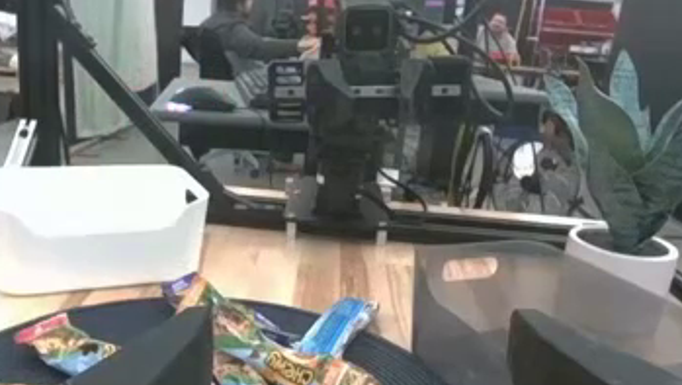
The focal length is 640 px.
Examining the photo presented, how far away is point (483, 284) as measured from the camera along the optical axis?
1.772ft

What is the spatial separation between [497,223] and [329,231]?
0.224 meters

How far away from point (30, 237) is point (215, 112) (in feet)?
2.236

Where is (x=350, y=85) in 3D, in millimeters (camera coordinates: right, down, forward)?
(8, -99, 598)

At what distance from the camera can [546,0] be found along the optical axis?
4.121 meters

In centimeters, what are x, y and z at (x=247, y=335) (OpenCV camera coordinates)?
(-6.4, 9.8, 42.8)

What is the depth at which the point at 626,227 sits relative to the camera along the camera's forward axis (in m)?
0.585

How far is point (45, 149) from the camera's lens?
743mm

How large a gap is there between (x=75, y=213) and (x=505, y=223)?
1.711ft

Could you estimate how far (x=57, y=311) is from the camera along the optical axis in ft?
1.666

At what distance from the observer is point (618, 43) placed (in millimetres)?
4142

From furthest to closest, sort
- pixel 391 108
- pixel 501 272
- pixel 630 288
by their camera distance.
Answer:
pixel 391 108
pixel 501 272
pixel 630 288

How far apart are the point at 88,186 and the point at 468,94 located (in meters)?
0.389

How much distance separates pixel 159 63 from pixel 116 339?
4.239m

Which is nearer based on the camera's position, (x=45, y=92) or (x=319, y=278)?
(x=319, y=278)

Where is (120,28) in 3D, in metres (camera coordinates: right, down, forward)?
(-1.495, -1.107, 4.264)

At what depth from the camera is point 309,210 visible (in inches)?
30.41

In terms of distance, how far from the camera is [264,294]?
58.7 cm

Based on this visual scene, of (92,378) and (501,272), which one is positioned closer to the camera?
(92,378)

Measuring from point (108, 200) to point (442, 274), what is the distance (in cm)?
36.0

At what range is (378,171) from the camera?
0.785m

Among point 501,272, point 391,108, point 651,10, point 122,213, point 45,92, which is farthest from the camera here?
point 651,10
